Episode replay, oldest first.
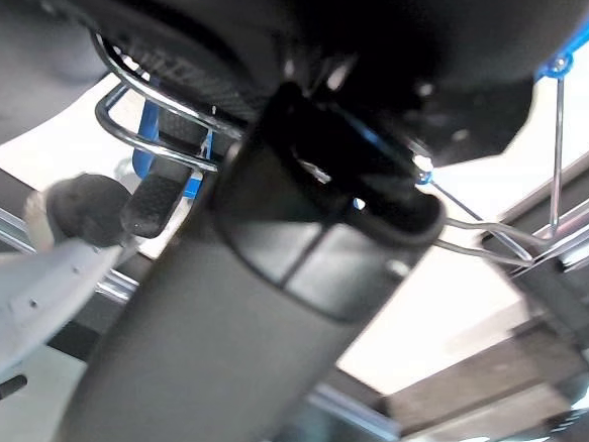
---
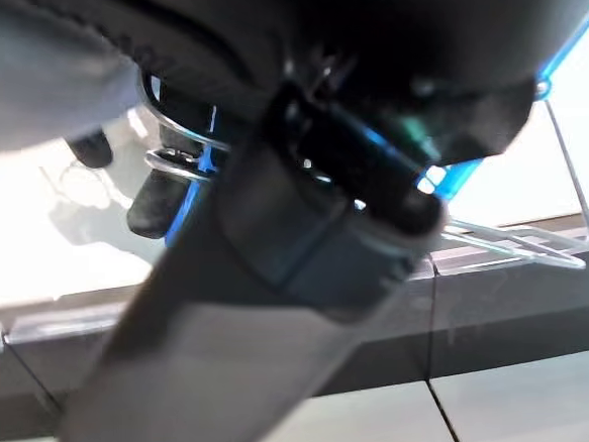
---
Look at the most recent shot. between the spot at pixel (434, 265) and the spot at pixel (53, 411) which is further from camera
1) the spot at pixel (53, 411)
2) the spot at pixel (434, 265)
1)

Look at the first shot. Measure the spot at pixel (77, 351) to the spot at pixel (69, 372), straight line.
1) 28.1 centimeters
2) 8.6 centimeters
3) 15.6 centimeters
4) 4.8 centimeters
4)

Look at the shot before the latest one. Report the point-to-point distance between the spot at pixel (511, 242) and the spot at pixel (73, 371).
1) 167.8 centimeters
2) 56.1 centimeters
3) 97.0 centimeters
3)

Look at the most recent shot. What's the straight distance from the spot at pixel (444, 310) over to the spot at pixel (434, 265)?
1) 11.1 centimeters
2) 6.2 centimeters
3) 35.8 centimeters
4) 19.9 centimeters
1)

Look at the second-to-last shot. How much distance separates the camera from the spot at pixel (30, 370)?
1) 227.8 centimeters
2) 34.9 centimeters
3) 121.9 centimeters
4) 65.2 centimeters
4)

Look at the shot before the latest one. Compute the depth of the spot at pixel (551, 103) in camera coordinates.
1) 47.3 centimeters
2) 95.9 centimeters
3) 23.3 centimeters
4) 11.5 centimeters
1)

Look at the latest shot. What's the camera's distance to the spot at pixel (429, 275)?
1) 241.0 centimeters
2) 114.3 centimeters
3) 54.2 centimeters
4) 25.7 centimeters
3)

